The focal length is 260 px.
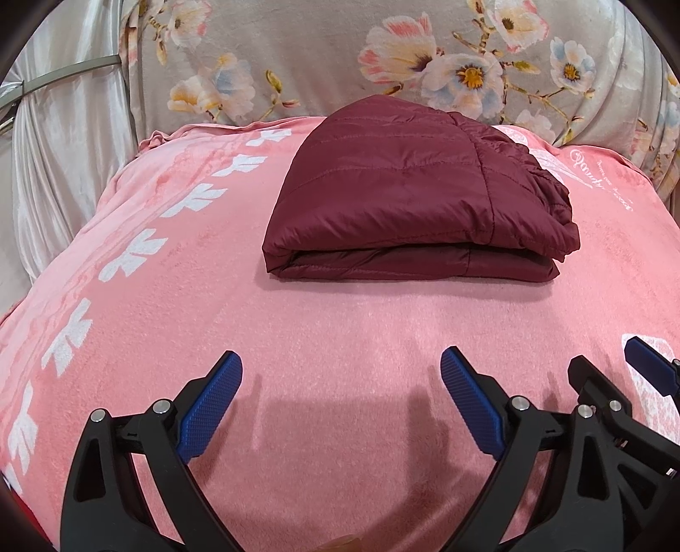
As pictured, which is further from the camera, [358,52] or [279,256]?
[358,52]

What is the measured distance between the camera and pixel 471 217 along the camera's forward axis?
5.62 inches

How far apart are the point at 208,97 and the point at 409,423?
804mm

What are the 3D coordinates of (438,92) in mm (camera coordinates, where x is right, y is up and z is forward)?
(229, 427, 468)

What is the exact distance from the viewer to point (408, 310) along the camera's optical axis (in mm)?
169

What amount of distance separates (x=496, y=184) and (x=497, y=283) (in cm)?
7.4

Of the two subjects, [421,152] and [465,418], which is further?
[421,152]

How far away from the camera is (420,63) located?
1.356 ft

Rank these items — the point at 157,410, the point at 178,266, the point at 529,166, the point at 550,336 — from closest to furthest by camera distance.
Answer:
1. the point at 157,410
2. the point at 550,336
3. the point at 529,166
4. the point at 178,266

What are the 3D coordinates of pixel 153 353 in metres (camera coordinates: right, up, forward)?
(-0.145, -0.061, 0.159)

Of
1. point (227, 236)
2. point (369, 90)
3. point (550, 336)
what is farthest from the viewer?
point (369, 90)

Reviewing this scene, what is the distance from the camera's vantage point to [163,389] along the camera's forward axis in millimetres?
136

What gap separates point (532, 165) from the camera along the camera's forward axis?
0.174 meters

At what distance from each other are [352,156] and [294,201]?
5.8cm

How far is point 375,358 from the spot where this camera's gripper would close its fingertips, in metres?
0.028

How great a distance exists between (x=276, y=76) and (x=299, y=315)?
2.010ft

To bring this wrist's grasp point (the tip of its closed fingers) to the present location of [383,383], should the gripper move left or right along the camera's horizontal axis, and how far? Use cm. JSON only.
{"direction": "right", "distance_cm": 2.4}

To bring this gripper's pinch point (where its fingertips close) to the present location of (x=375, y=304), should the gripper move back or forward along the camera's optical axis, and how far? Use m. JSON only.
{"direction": "forward", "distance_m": 0.045}

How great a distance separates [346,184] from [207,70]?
2.154ft

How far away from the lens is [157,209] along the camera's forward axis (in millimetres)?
377

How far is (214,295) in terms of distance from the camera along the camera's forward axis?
0.200 meters

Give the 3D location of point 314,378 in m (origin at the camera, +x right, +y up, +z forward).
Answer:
(-0.014, -0.058, 0.139)

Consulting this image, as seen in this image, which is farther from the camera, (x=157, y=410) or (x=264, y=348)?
(x=264, y=348)

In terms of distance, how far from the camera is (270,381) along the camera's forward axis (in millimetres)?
139

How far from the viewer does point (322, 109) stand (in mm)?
563

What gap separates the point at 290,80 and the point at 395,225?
58.2cm

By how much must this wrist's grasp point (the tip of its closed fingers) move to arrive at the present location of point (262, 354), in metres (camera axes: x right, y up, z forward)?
(-0.049, -0.015, 0.024)
